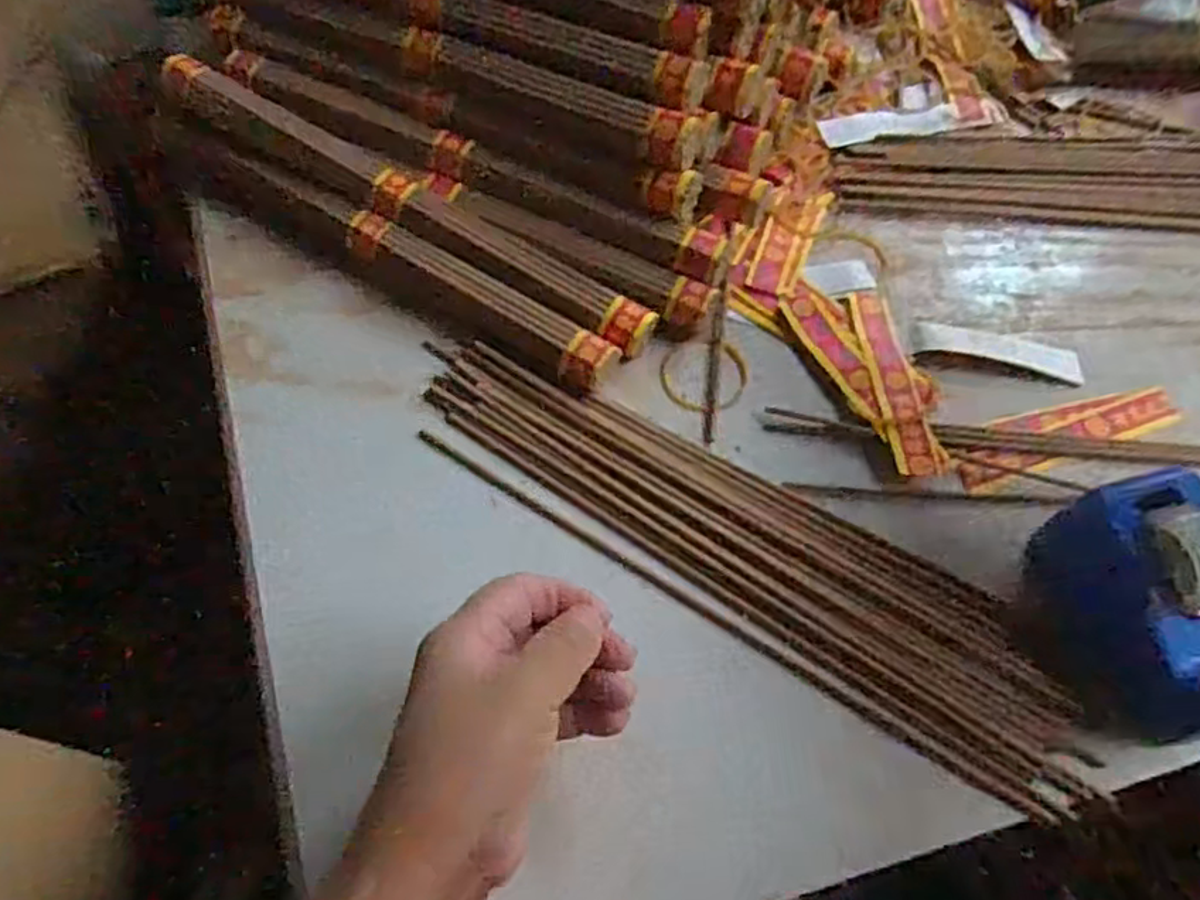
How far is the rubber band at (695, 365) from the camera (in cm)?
44.8
